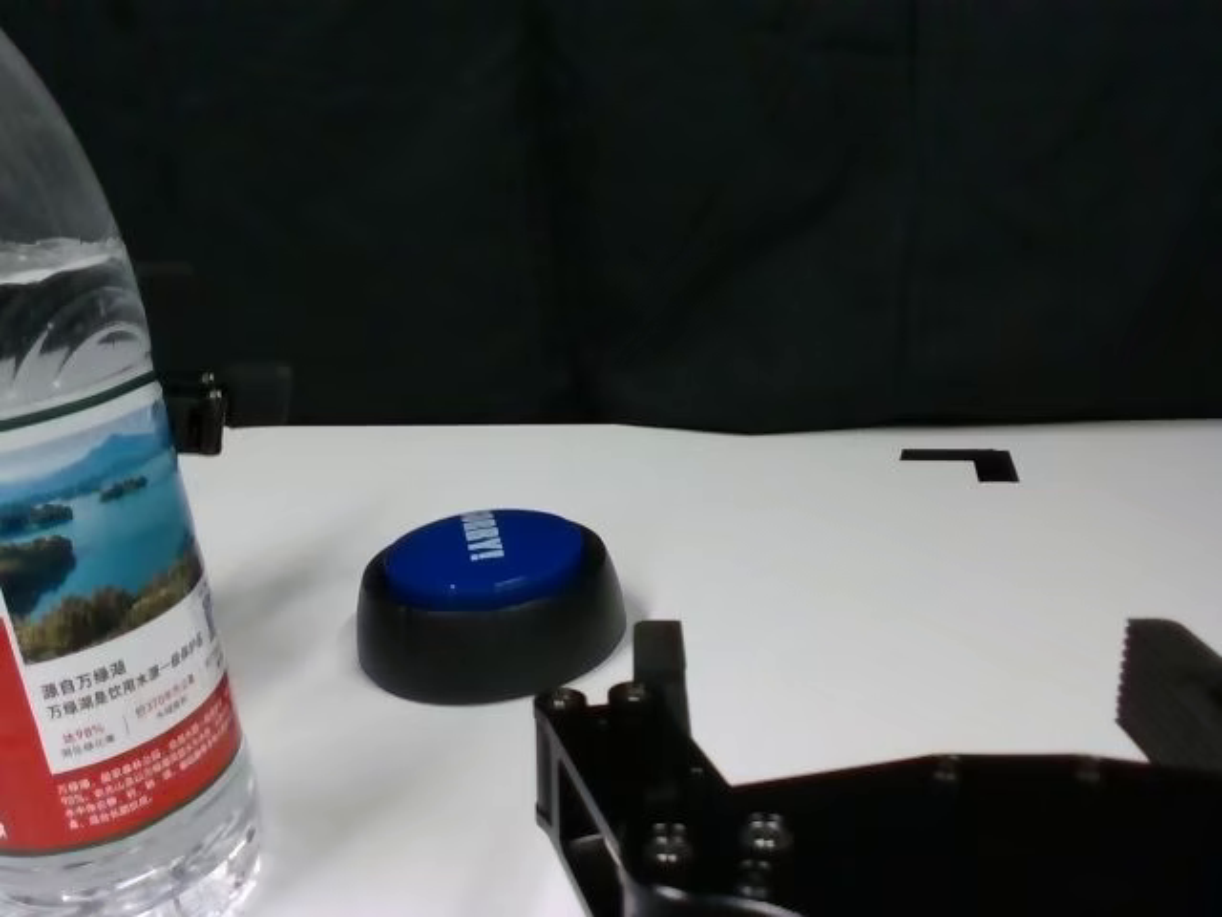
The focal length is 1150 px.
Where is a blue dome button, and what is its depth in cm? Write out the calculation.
Location: (489, 558)
Opposite edges: (384, 560), (581, 560)
Span in pixels = 581 − 384 = 197 px
Actual span ≈ 6.3 cm
Distance from the camera = focal length × actual span ÷ span in pixels = 1150 × 6.3 ÷ 197 = 36.8 cm
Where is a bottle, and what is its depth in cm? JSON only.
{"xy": [128, 810], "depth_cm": 23.8}
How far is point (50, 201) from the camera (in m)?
0.213
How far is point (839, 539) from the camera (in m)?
0.444
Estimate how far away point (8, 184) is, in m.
0.207
